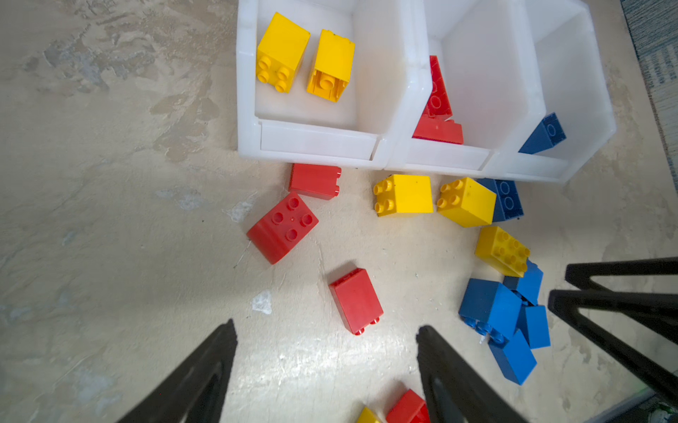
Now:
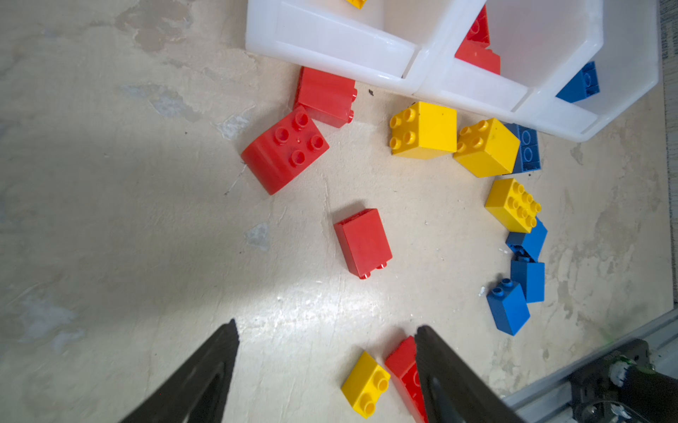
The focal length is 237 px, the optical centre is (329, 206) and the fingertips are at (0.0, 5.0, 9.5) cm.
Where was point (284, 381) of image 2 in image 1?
out of view
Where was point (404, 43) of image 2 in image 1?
[366, 135]
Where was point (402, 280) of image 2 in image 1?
[398, 333]
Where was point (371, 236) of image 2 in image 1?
[362, 295]
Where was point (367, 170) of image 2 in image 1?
[356, 233]
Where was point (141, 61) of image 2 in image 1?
[170, 170]
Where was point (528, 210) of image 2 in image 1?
[516, 256]
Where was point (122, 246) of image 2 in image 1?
[152, 319]
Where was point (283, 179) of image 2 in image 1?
[281, 252]
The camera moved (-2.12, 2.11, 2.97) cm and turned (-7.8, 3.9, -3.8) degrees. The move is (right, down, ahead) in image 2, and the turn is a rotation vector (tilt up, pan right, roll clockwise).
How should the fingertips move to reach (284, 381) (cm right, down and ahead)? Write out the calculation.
In image 1: out of view, so can't triangulate
Depth: about 16.1 cm
Right of the camera: about -3.1 cm
Down from the camera: about 11.2 cm
From the fingertips = (right, down, depth) - fingertips = (-3.1, 11.2, 16.1) - (0.0, 5.0, 9.5) = (-3.1, 6.2, 6.6) cm
Between the fingers? no
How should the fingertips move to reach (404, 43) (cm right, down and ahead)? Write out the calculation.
In image 1: (366, 135)
Lens distortion: small
Without the rotation = (366, 135) rotated by (7.8, -3.9, 3.8) degrees = (357, 101)
Disparity in y = 101 - 43 = 58 px
Pixels from centre = 101 - 206 = -105 px
Depth = (focal length * move down - pixels from centre * move ahead) / disparity = (237 * 2.11 - (-105) * 2.97) / 58 = (500.07 - (-311.85)) / 58 = 811.92 / 58 = 14.0 cm
Right of the camera: about 4.4 cm
Down from the camera: about -9.0 cm
From the fingertips = (right, down, depth) - fingertips = (4.4, -9.0, 14.0) - (0.0, 5.0, 9.5) = (4.4, -14.0, 4.5) cm
Between the fingers? no
